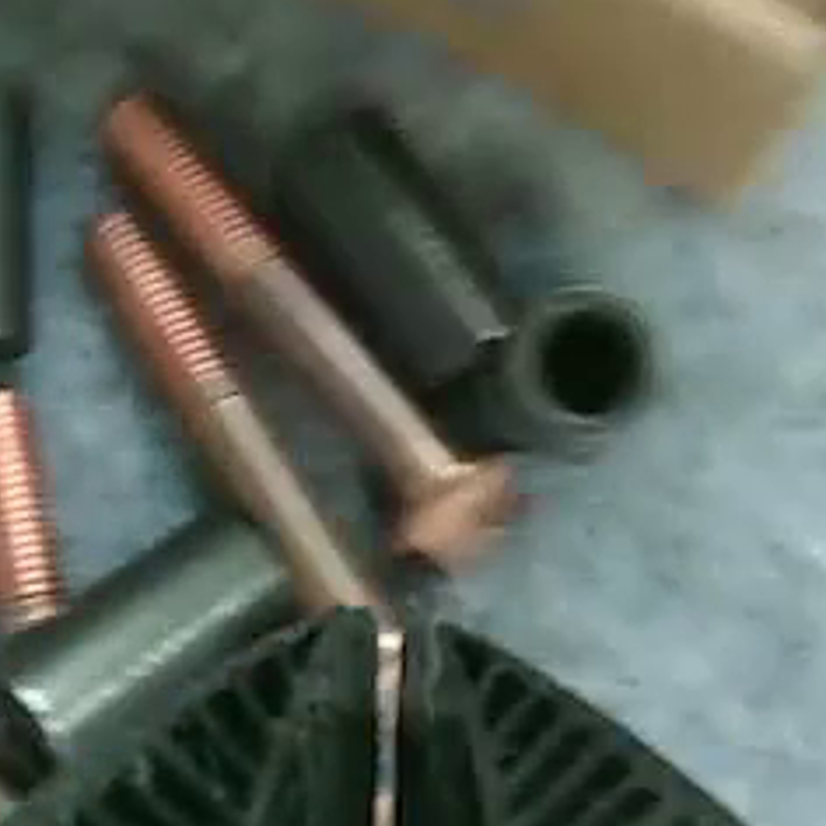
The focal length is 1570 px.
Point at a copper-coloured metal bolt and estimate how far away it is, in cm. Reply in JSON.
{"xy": [460, 502], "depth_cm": 18.7}
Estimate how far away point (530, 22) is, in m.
0.182
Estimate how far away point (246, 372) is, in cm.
20.2
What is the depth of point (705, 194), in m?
0.204
